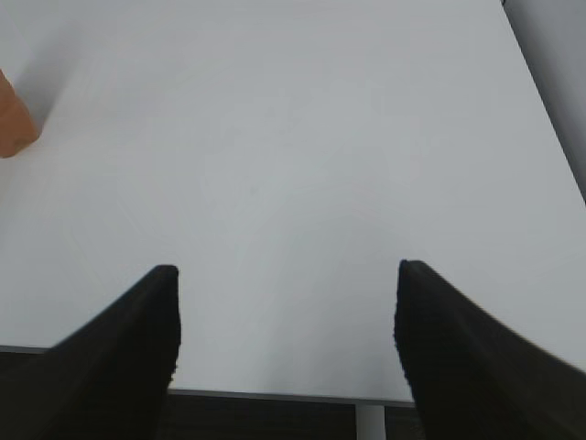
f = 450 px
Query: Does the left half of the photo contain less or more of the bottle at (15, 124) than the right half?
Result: More
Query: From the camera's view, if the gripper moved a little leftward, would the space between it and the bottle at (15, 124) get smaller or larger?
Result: Smaller
